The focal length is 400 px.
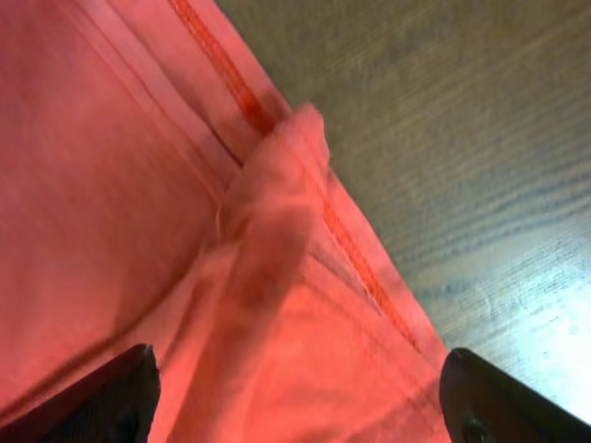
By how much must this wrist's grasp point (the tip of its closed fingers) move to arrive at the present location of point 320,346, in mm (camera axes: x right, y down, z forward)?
(10, 16, 66)

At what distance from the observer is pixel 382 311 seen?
0.16 meters

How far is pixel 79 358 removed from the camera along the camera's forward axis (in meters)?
0.17

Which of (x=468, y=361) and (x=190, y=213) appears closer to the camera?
(x=468, y=361)

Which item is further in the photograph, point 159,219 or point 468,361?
point 159,219

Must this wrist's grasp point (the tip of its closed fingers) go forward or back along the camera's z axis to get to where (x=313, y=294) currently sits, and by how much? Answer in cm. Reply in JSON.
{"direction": "forward", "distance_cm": 6.4}

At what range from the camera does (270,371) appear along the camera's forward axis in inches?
6.53

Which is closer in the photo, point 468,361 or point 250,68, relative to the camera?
point 468,361

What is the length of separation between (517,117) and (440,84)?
0.03 m

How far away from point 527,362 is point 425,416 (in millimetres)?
46

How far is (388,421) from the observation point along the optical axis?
16.2 centimetres

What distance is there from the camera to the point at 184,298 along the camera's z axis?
164mm

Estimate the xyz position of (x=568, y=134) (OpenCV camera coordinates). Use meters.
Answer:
(0.101, -0.032, 0.146)

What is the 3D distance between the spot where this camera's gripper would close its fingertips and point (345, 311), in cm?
6.7

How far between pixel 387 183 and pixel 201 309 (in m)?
0.09

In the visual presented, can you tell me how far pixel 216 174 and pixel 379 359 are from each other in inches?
3.89

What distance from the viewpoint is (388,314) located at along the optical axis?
0.517ft

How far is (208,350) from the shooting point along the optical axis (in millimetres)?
169

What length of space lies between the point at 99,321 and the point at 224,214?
0.07 metres

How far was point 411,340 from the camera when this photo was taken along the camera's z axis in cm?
15.8

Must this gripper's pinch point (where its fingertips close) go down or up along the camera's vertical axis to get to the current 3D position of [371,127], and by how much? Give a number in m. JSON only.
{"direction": "up", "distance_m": 0.070}

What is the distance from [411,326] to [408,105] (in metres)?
0.09

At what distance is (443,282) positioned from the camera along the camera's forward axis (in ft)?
0.51

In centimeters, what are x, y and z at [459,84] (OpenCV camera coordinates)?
(6.1, -5.1, 14.7)

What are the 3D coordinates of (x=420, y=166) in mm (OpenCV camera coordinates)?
(48, -21, 151)
